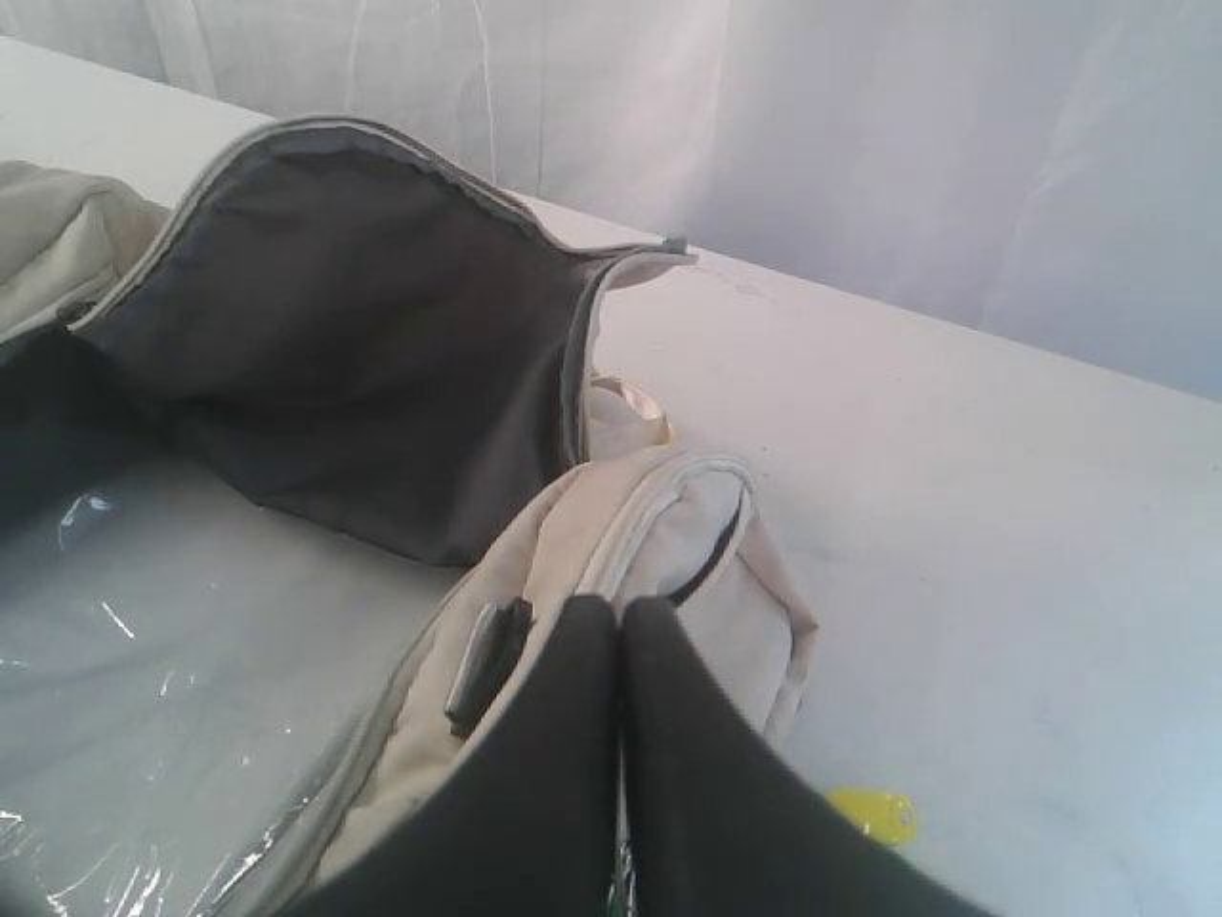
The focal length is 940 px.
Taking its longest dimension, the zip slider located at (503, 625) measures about 1.9 in.
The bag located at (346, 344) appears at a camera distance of 19.5 in.
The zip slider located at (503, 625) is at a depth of 12.2 in.
